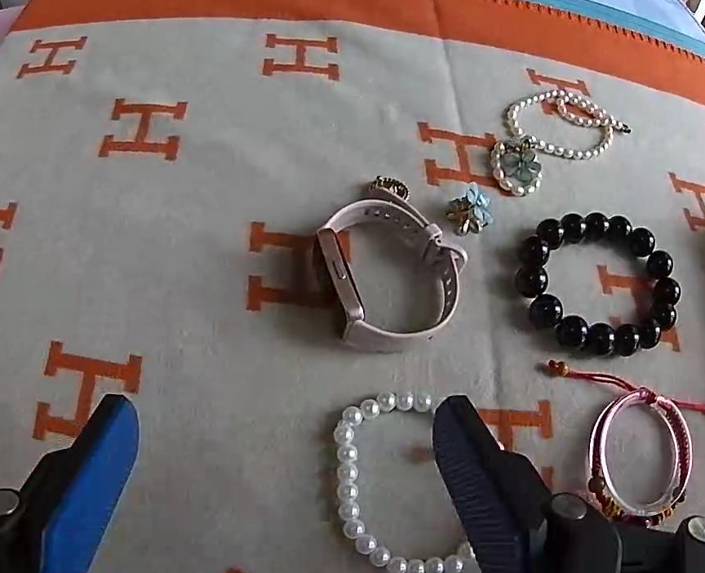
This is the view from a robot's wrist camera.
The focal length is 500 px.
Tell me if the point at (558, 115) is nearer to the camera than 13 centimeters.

No

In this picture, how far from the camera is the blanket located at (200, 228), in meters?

About 0.222 meters.

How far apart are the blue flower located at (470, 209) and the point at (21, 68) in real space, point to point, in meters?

Approximately 0.304 meters.

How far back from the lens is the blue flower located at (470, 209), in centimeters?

Depth: 23.0 centimeters.

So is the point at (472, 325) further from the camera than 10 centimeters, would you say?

Yes

